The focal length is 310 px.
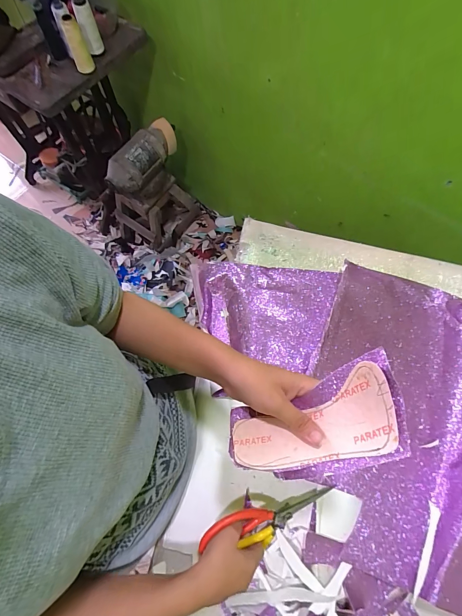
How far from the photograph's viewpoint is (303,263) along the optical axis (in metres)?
0.621

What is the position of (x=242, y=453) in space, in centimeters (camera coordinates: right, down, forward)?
(1.1, 13.9, 29.7)

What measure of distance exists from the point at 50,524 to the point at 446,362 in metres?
0.601

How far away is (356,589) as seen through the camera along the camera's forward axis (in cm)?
42.8

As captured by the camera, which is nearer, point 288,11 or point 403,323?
point 403,323

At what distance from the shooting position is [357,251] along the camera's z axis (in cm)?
62.6

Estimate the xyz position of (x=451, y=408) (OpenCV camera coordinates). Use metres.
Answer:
(0.368, 0.168, 0.518)

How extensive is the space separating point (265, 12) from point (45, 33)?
0.607 m

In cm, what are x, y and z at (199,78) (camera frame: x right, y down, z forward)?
(-10.6, -77.5, 104.7)

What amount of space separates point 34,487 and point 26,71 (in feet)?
3.554

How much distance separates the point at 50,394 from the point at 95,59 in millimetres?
1022

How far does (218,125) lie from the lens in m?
1.237

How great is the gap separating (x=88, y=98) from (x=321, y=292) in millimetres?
1193

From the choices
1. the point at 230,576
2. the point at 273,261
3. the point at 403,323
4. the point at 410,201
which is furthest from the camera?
the point at 410,201

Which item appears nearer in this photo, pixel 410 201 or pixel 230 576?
pixel 230 576

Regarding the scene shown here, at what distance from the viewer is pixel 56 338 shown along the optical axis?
233mm

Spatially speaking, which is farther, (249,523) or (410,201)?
(410,201)

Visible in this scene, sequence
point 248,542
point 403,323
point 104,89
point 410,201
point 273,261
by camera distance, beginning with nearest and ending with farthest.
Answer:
1. point 248,542
2. point 403,323
3. point 273,261
4. point 410,201
5. point 104,89

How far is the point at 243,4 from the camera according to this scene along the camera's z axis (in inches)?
28.69

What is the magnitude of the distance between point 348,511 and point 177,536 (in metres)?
0.260

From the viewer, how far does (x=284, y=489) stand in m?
0.487

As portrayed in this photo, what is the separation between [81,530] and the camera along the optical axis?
23.6 centimetres

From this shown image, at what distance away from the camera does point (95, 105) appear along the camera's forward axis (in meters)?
1.170
